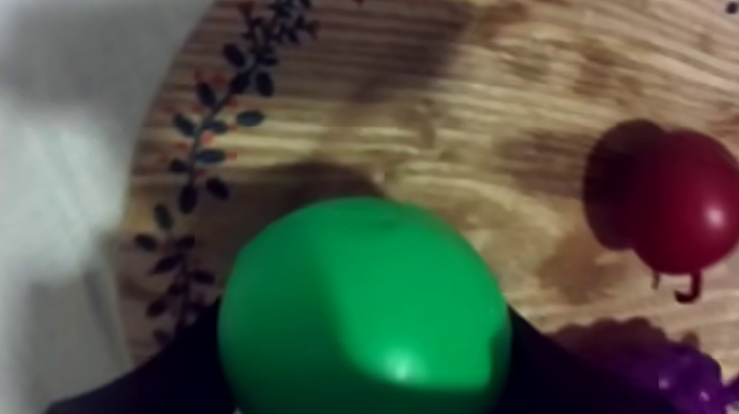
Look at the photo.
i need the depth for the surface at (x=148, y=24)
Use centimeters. approximately 14.8 centimeters
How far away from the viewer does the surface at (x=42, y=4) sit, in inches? approximately 5.5 inches
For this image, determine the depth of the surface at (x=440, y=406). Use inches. approximately 3.6 inches
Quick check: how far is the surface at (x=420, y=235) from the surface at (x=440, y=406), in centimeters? approximately 3.6 centimeters
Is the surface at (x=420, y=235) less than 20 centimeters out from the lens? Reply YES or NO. YES
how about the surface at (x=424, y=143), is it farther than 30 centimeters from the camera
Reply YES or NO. NO
